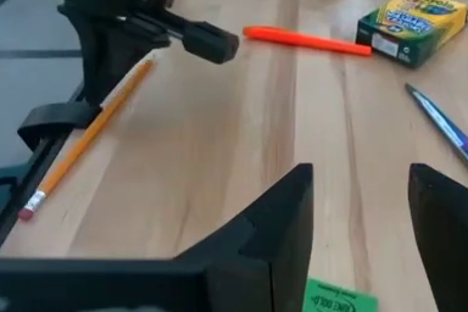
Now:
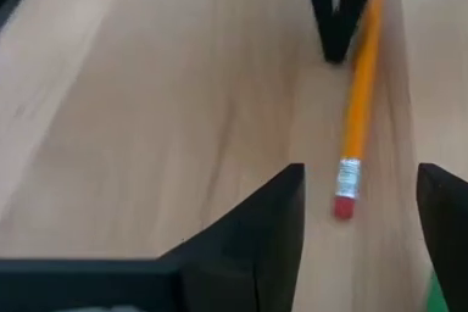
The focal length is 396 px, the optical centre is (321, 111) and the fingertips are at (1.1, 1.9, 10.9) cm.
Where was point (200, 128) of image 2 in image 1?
[170, 214]
